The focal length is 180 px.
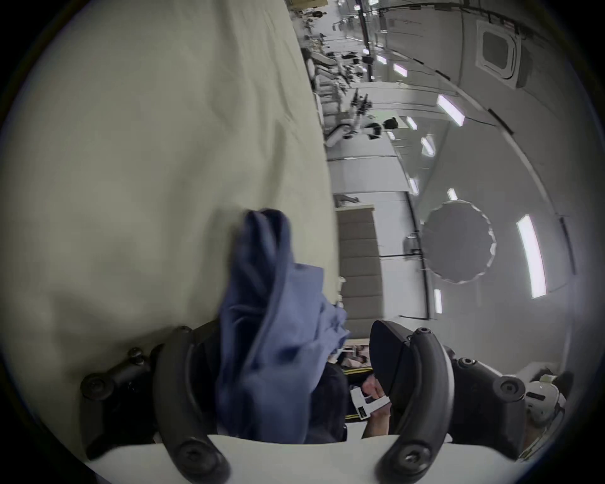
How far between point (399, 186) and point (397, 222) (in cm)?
518.6

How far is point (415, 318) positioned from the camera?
5.710 meters

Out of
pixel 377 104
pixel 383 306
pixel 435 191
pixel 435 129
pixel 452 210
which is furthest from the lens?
pixel 435 191

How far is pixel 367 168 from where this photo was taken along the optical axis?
10.594 ft

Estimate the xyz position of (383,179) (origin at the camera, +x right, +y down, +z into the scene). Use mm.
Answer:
(1521, -1187, 3009)

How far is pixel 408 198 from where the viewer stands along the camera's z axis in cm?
773.0

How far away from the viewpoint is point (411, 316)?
5829 mm

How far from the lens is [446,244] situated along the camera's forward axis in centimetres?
138.8

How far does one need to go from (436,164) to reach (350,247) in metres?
8.437

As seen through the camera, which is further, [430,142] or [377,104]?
[430,142]

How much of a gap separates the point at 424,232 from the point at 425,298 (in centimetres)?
618.8

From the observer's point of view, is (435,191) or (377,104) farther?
(435,191)

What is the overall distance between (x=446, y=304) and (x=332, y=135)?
6766 mm

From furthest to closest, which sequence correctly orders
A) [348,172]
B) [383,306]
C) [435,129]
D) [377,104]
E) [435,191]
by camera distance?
1. [435,191]
2. [435,129]
3. [377,104]
4. [348,172]
5. [383,306]

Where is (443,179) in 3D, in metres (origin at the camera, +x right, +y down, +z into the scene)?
(6.120, -2.746, 5.882)

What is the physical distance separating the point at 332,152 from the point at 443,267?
3.301m

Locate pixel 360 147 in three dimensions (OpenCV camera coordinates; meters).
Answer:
(1.297, -2.161, 3.543)

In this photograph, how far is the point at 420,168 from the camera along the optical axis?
24.438ft

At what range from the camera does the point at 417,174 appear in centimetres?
782.3

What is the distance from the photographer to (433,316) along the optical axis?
5.455 m

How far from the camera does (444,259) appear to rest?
4.538ft

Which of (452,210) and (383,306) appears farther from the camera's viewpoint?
(452,210)

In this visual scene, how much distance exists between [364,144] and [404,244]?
528.1 cm
